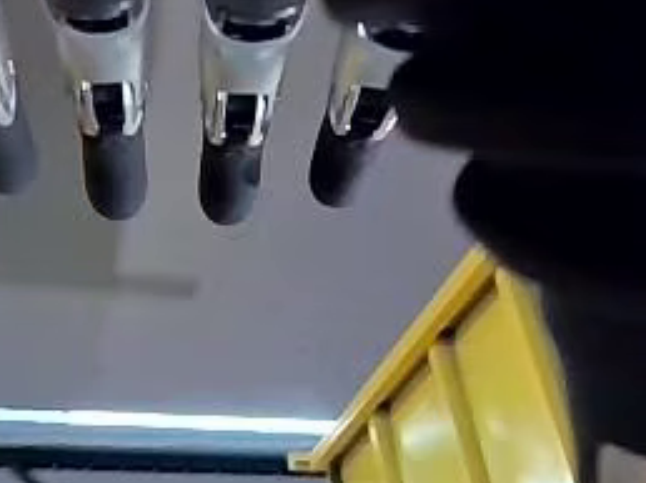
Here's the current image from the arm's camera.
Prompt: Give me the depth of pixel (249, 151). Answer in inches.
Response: About 8.3 inches.

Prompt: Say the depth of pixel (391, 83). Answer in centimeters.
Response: About 8.9 centimeters.

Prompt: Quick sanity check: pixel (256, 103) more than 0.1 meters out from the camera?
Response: Yep.

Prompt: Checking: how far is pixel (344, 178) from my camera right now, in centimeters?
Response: About 24.2 centimeters.

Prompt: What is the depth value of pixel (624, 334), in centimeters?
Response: About 10.7 centimeters.

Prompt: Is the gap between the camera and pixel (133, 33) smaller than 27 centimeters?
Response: Yep.

